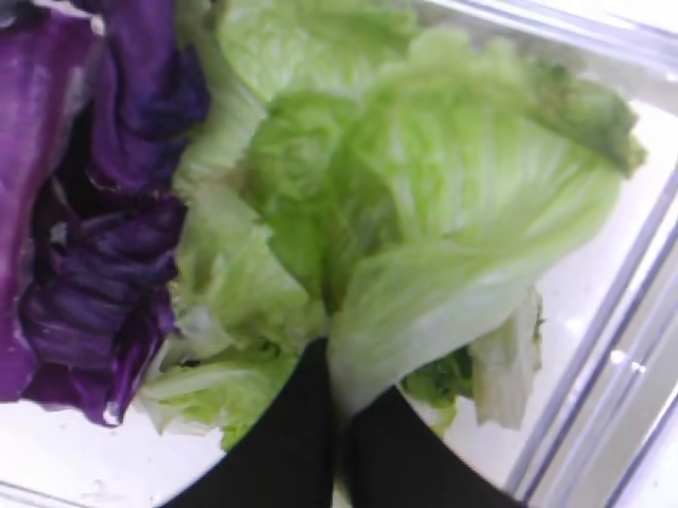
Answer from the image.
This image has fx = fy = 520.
Q: How far back from the lens is pixel (206, 156)?
A: 10.7 cm
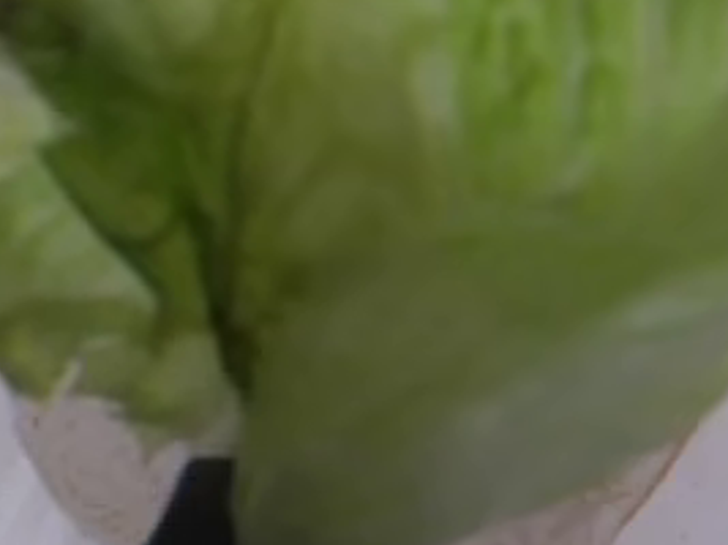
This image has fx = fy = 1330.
Q: How far back from the lens is pixel (723, 483)?
A: 19.3 cm
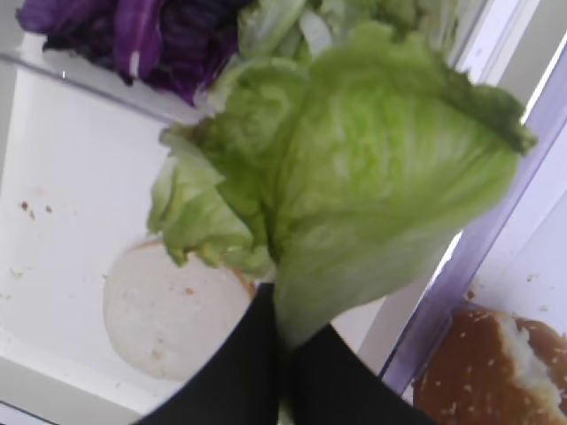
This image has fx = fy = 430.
Q: How far back from the lens is pixel (146, 206)?
A: 24.8 cm
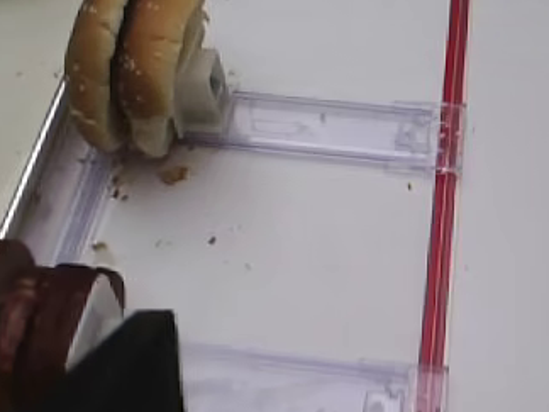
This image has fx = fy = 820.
Q: How far back from the lens is pixel (94, 12)?
A: 33.3 cm
